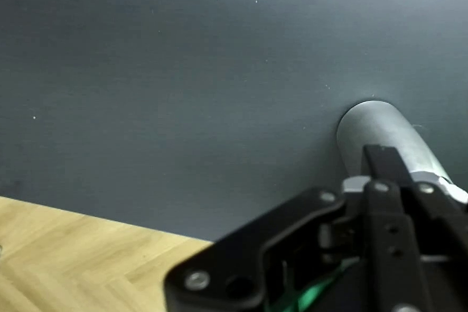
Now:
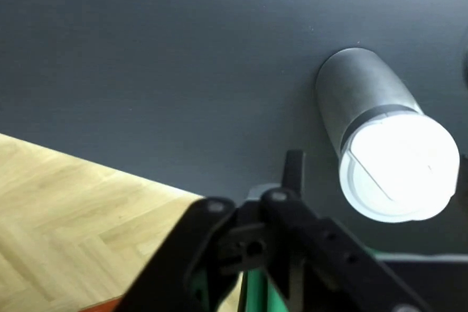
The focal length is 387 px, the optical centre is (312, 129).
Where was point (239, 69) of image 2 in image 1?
[264, 128]
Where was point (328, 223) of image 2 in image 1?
on the gripper
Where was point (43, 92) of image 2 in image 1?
[84, 165]
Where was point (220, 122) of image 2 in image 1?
[249, 178]
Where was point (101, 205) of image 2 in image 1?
[125, 246]
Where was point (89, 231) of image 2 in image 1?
[115, 272]
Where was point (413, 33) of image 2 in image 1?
[424, 82]
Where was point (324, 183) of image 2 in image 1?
hidden
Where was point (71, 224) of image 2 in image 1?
[97, 267]
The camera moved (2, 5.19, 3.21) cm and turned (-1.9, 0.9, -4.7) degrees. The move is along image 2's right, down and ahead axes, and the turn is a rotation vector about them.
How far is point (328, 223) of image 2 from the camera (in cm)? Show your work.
In image 1: it moves with the camera, so can't triangulate
Estimated depth ≈ 10.0 cm
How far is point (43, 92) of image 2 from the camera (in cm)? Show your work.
In image 1: (84, 165)
Lens distortion: small
Corrected for the turn = (84, 165) rotated by (1.9, -0.9, 4.7) degrees = (74, 133)
Parallax in y = 133 - 92 = 41 px
Pixels from centre = 133 - 129 = 4 px
Depth = (focal length * move down - pixels from centre * move ahead) / parallax = (387 * 5.19 - 4 * 3.21) / 41 = (2008.53 - 12.84) / 41 = 1995.69 / 41 = 48.7 cm
